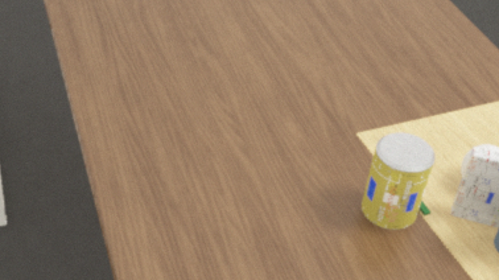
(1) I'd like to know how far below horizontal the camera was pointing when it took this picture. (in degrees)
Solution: 40
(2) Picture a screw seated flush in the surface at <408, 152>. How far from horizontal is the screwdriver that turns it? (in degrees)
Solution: 90
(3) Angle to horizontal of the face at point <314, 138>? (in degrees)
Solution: 0
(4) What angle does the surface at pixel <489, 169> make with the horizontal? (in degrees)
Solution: 90
